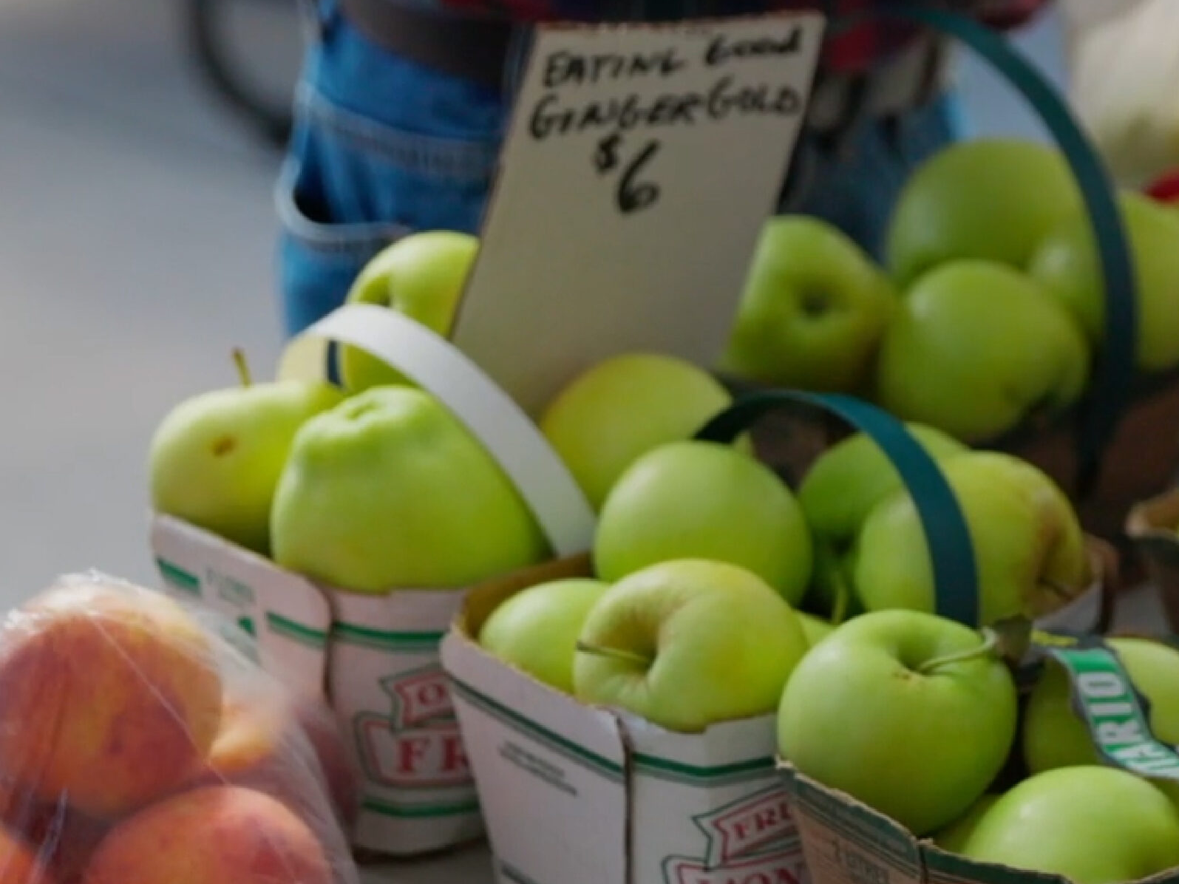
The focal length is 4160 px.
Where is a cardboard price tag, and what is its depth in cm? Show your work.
Position in the image: (630, 195)
Edges: (502, 384), (755, 17)
Apparent size = √((755 − 502)² + (384 − 17)²) = 446 px
Real size ≈ 15.4 cm
Depth = focal length × real size ÷ apparent size = 4160 × 15.4 ÷ 446 = 143.6 cm
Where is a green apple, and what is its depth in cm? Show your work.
Position in the image: (398, 500)
Edges: (281, 479), (538, 526)
Apparent size = √((538 − 281)² + (526 − 479)²) = 261 px
Real size ≈ 8.4 cm
Depth = focal length × real size ÷ apparent size = 4160 × 8.4 ÷ 261 = 133.9 cm
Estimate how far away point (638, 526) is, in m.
1.327
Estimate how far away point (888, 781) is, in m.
1.228
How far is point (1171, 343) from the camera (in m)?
1.570
